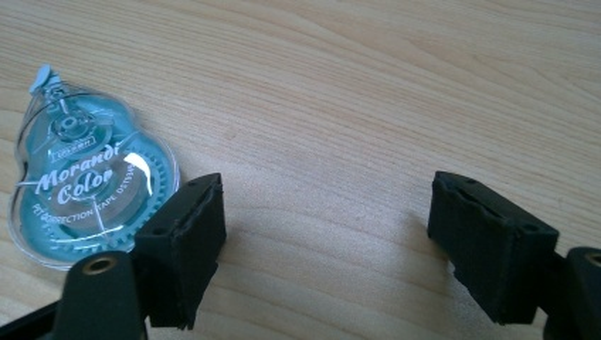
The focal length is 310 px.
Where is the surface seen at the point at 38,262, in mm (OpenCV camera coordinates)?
(-86, 31, 101)

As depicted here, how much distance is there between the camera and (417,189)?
11.6cm

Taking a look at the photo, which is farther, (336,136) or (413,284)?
(336,136)

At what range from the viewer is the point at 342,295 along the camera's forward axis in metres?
0.098

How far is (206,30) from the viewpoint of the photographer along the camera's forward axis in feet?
0.529

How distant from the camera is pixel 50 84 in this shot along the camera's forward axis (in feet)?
0.403

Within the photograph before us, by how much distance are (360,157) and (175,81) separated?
0.092m

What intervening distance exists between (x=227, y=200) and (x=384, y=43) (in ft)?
0.364

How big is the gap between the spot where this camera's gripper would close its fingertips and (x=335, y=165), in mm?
13

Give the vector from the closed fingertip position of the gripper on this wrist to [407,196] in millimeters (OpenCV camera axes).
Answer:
(31, 3, 2)

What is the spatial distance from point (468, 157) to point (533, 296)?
69 millimetres

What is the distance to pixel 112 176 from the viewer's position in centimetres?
10.0

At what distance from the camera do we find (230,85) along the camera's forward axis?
0.464 feet

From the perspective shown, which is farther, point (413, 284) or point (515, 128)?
point (515, 128)

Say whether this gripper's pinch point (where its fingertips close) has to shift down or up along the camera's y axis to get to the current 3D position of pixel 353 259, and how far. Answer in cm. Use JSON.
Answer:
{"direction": "down", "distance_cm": 2.4}

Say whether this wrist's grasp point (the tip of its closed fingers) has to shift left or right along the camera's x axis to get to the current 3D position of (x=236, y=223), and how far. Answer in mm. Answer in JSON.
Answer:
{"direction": "left", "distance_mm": 31}

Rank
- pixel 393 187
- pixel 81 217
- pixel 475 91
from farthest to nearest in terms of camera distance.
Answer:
pixel 475 91
pixel 393 187
pixel 81 217

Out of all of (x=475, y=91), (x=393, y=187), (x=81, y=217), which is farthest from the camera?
(x=475, y=91)

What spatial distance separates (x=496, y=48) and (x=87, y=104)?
0.617ft

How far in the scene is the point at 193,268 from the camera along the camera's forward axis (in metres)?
0.068

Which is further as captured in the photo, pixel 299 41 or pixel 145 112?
pixel 299 41

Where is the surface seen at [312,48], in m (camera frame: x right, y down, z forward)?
(0.006, -0.060, 0.154)

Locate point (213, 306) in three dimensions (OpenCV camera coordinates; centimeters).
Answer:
(-2.7, 4.3, 9.6)

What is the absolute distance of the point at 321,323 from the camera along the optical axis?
94 mm

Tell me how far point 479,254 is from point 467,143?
0.069 m

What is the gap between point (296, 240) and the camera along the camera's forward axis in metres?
0.106
